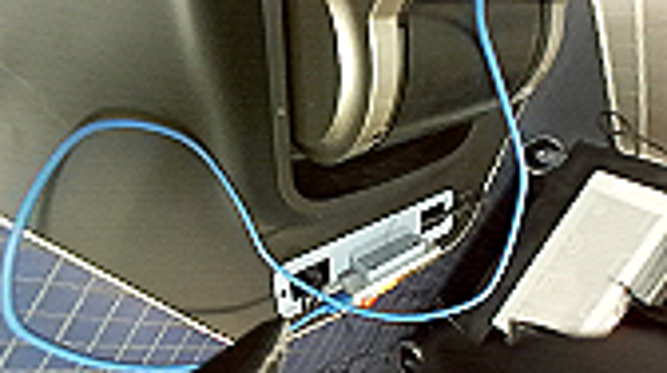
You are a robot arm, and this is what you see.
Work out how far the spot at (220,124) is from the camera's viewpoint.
About 8.5 in.

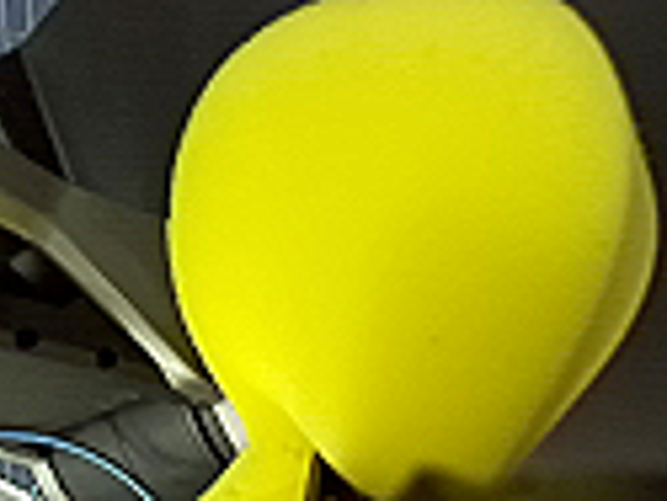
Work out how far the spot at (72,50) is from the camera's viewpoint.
About 13.9 in.

